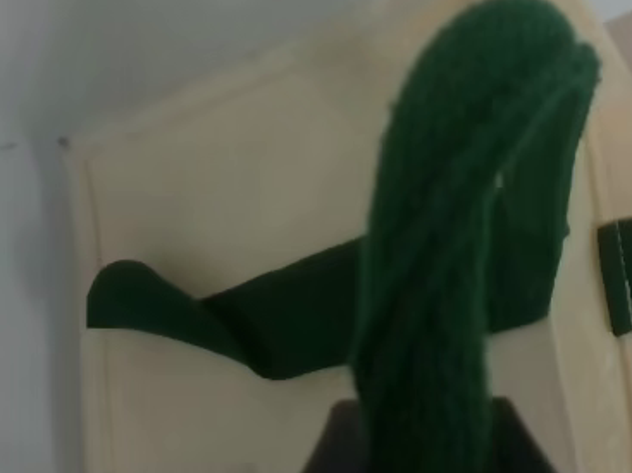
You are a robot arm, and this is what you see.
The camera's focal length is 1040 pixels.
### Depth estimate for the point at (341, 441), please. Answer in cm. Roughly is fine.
Roughly 11 centimeters.

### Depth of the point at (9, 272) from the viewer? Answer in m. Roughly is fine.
0.45 meters.

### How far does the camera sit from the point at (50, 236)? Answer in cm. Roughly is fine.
Somewhere near 45 centimeters.

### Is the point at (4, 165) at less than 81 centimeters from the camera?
yes

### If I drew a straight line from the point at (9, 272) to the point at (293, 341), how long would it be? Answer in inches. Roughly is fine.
Somewhere around 5 inches.

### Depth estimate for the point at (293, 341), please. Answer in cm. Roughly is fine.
That's 39 centimeters.

